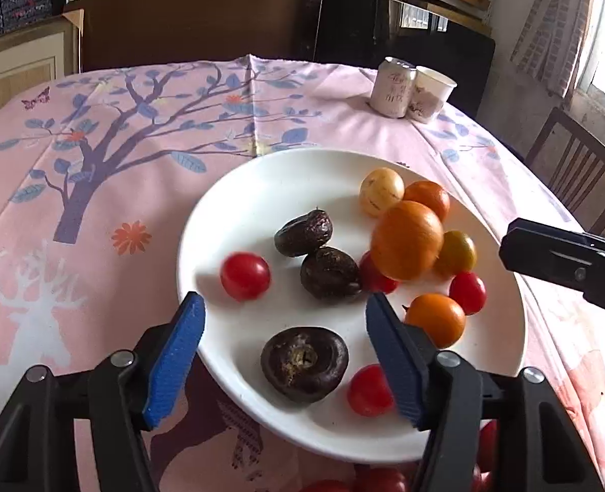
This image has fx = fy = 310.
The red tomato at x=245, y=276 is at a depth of 0.177 metres.
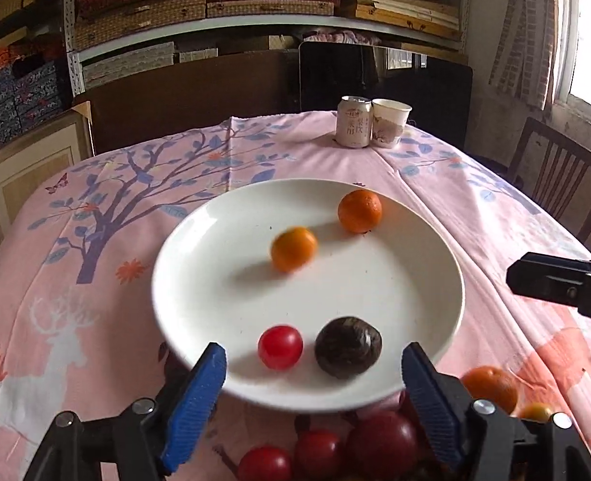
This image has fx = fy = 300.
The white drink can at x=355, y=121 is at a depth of 0.486 metres.
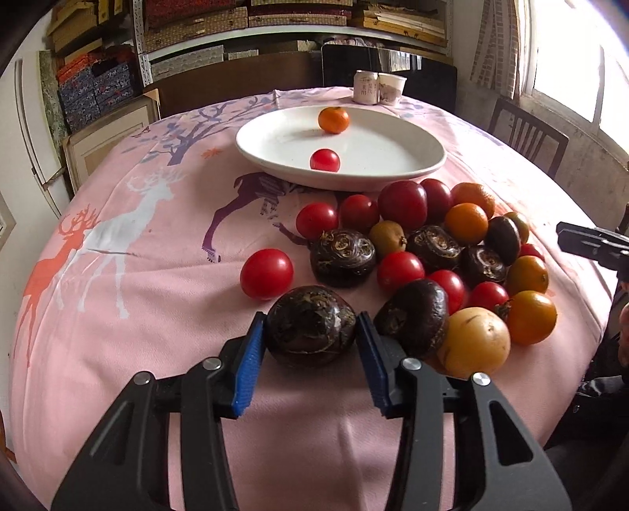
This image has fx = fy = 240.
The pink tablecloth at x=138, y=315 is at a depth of 0.134 metres.
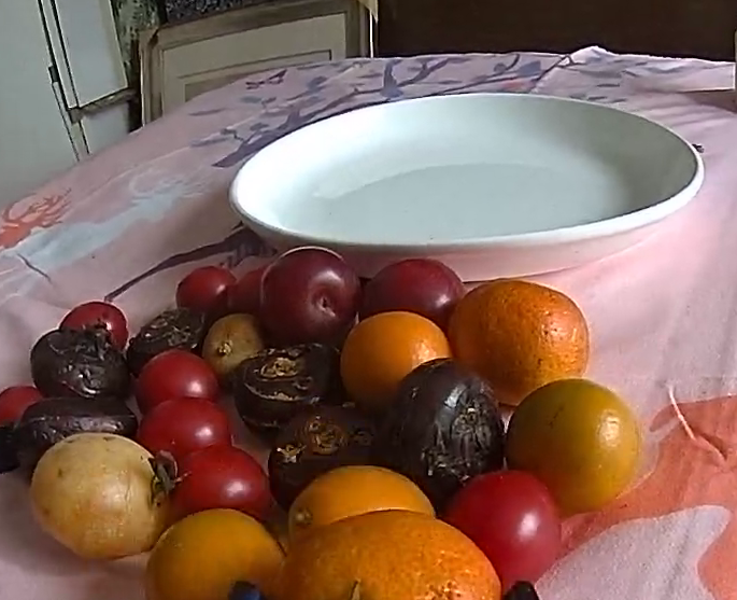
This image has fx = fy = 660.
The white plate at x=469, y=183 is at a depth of 0.394 metres.
